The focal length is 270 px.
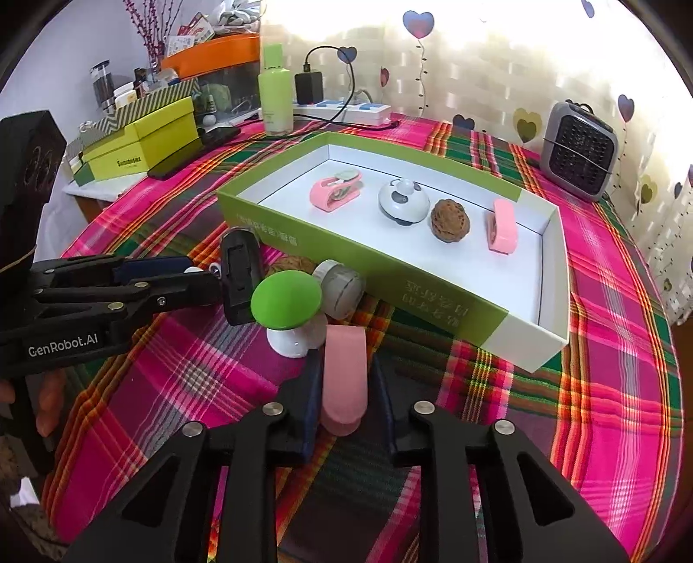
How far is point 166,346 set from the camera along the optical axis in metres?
0.134

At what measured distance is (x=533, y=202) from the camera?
7.01 inches

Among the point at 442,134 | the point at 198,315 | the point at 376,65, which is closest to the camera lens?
the point at 198,315

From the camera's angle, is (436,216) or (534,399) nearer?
(534,399)

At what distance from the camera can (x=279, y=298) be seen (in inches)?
4.69

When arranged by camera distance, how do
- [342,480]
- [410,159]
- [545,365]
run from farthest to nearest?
[410,159], [545,365], [342,480]

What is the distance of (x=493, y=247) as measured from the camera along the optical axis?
0.174 metres

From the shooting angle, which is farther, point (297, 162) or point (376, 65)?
point (376, 65)

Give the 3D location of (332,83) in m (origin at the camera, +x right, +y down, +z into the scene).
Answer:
(-0.026, -0.477, 0.476)

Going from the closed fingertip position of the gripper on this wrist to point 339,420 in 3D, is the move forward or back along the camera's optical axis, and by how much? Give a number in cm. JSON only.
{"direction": "back", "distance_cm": 3.4}

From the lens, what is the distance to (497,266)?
0.552 ft

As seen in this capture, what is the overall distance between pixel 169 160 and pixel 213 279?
13.51 inches

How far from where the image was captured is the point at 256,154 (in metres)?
0.306

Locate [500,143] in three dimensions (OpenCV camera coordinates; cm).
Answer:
(28.3, -26.6, 36.7)

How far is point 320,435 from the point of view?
10.7 centimetres

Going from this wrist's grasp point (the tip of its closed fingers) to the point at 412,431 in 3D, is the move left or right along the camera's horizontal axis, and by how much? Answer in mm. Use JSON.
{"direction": "right", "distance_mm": 19}

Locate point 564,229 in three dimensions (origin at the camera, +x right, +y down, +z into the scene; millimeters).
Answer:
(233, -65, 205)

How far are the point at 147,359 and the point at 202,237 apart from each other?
11.2 cm

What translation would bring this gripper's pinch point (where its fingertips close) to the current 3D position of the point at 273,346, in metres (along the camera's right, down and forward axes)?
(-0.038, -0.007, 0.006)

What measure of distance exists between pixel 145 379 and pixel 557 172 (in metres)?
0.500

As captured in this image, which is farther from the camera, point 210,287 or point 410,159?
point 410,159

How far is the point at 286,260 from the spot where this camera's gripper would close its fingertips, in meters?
0.063

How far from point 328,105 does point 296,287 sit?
16.80 inches

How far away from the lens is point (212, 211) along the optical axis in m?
0.220

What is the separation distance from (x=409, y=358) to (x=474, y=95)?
0.527 meters

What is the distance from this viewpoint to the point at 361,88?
0.462 metres

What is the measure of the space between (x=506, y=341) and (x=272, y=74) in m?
0.415
